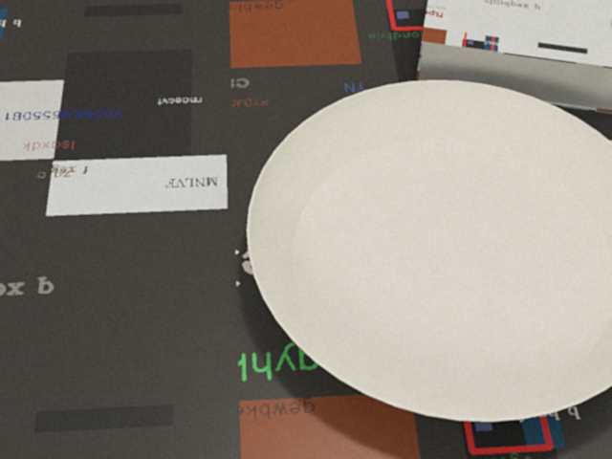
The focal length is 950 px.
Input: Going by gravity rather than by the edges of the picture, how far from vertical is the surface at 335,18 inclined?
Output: 90°
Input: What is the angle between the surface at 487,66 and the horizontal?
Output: 90°
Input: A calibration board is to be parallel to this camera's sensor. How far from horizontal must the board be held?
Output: 38°
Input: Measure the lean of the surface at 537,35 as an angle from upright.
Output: 90°
